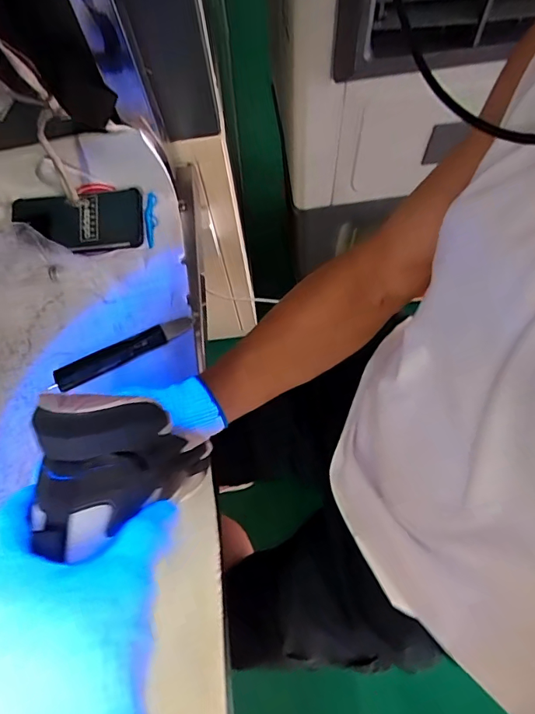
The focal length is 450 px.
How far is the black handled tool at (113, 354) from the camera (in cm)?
52.3
